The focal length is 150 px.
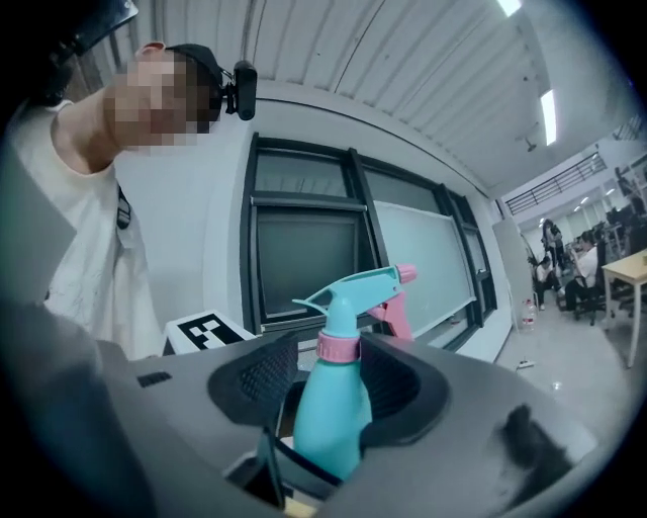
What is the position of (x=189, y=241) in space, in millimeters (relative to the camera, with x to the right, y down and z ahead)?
(-530, -68, 471)

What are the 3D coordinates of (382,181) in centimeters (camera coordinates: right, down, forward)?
(65.7, -90.4, 161.6)

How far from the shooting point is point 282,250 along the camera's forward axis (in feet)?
3.517

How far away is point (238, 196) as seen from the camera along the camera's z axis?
2.298 feet

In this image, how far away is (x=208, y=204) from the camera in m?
0.530

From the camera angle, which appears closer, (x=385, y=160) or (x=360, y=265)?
(x=360, y=265)

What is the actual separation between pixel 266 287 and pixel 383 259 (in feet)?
2.887

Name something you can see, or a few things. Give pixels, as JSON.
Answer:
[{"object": "pink collar", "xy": [338, 348]}]

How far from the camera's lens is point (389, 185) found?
1.644m

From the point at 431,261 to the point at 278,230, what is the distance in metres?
1.557

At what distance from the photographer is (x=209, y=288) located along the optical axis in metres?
0.465

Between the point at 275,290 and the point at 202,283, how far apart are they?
23.76 inches

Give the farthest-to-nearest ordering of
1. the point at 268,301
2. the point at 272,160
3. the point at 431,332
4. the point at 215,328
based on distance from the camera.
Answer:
the point at 431,332 → the point at 272,160 → the point at 268,301 → the point at 215,328

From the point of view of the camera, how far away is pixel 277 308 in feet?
3.399

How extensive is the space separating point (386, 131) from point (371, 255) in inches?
51.34

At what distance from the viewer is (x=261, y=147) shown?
1.122 m

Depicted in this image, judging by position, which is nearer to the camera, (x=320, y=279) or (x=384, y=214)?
(x=320, y=279)

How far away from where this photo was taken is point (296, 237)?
1.114 meters
